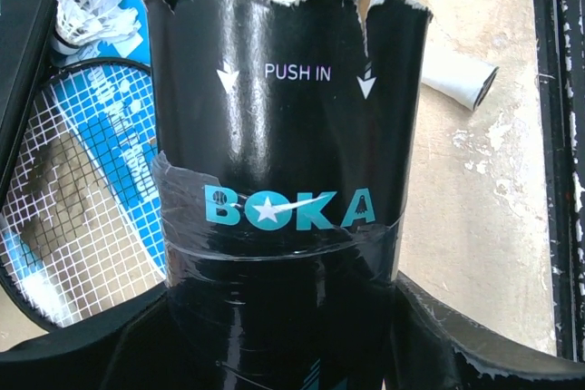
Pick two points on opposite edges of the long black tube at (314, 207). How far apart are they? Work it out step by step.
Real span ≈ 5.7 cm
Endpoints: (160, 207), (404, 207)
Span in pixels = 404 - 160 = 244 px
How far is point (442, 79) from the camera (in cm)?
26.3
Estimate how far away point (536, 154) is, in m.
0.257
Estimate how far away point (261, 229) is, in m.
0.079
